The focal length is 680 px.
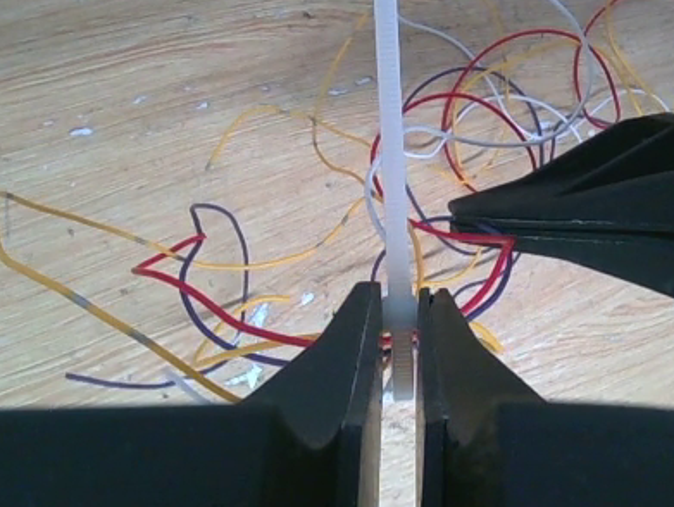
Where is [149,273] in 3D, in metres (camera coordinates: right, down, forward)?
(-0.082, 0.008, 0.307)

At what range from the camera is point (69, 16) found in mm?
292

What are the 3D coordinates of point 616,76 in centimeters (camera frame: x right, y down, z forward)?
(16.4, -10.4, 37.8)

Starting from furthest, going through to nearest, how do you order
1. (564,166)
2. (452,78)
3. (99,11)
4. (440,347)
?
1. (452,78)
2. (99,11)
3. (564,166)
4. (440,347)

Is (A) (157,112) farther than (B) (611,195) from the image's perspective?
Yes

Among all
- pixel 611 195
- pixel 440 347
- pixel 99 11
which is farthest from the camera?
pixel 99 11

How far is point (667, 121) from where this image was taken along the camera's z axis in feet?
0.712

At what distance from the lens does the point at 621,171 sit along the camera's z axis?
0.702 feet

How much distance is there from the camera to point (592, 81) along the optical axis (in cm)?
37.3

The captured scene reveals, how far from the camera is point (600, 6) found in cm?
37.3

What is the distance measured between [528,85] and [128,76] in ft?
0.675

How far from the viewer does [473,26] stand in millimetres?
349

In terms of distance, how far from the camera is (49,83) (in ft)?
0.954

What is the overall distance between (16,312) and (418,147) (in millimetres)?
197

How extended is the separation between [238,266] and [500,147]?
0.501 ft

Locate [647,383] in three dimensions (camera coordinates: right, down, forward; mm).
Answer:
(189, 79, 397)

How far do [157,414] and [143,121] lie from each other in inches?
11.23

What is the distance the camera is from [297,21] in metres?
0.321

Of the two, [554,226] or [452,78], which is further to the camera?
[452,78]

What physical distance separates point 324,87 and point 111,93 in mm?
96

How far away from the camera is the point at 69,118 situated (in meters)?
0.294

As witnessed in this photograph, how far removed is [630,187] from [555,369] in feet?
0.672

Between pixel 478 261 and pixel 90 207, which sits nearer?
pixel 90 207
